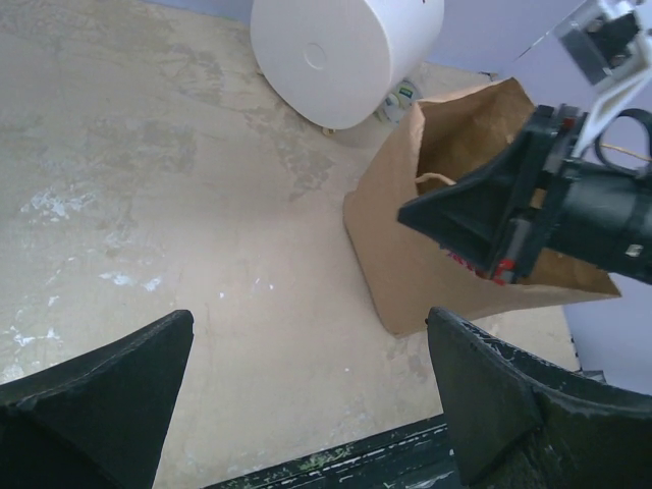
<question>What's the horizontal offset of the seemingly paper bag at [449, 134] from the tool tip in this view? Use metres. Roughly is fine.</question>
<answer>0.17 metres to the right</answer>
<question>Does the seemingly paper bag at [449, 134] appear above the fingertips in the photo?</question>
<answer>yes</answer>
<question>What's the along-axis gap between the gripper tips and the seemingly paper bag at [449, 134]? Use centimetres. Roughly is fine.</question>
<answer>38 centimetres</answer>
